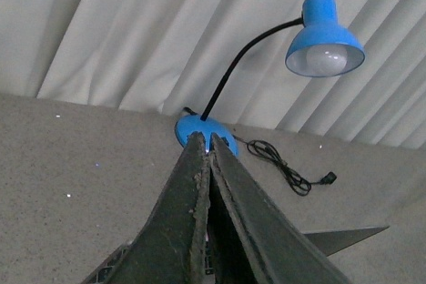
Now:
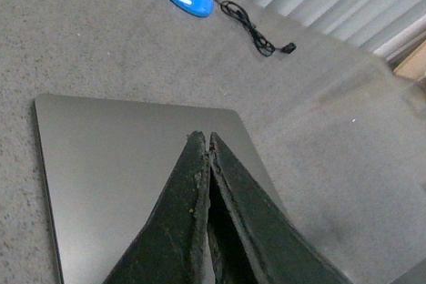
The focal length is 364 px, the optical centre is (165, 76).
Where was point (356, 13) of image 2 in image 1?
[401, 119]
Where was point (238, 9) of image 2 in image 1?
[267, 146]
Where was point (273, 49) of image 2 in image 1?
[309, 186]
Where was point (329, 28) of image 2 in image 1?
[377, 137]
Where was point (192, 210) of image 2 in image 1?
on the gripper
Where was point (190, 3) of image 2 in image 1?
hidden
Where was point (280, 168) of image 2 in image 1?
out of view
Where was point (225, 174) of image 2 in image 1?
on the gripper
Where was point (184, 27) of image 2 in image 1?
hidden
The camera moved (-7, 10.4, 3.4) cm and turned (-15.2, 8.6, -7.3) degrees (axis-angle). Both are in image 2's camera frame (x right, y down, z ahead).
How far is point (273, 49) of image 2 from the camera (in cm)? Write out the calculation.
In image 1: (309, 186)
Lens distortion: small
With the camera's turn undone = (309, 186) rotated by (15.2, -8.6, 7.3) degrees = (236, 96)
Parallax in y = 96 - 49 = 47 px
Pixels from centre = 96 - 76 = 20 px
Depth = (focal length × move down - pixels from centre × move ahead) / parallax = (364 × 10.4 - 20 × 3.4) / 47 = (3785.6 - 68) / 47 = 3717.6 / 47 = 79.1 cm
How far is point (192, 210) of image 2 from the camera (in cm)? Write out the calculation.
In image 1: it moves with the camera, so can't triangulate
Depth ≈ 6.9 cm
